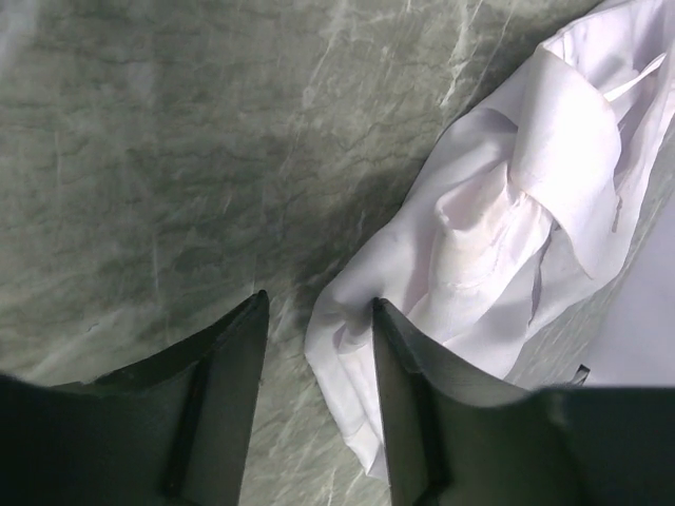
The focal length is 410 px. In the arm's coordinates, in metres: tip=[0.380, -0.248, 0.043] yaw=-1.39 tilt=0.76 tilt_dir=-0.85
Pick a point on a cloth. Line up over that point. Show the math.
Cloth: pixel (517, 218)
Where the gripper would land: (277, 271)
Error right in the image ≈ 0.078 m
Error up in the image ≈ 0.021 m
Image right, in the arm's axes = (cos(yaw), sin(yaw)) = (cos(-1.39), sin(-1.39)) = (0.180, -0.984)
Image up, in the arm's axes = (-sin(yaw), cos(yaw)) = (0.984, 0.180)
Move = error right · image right + error up · image up = 0.078 · (0.180, -0.984) + 0.021 · (0.984, 0.180) = (0.035, -0.073) m
Target = tip + move = (0.380, -0.248) + (0.035, -0.073) = (0.415, -0.321) m
Distance to move = √(0.035² + (-0.073)²) = 0.081 m
Lined up before the move (within 0.02 m)? 0.081 ≥ 0.02, so no
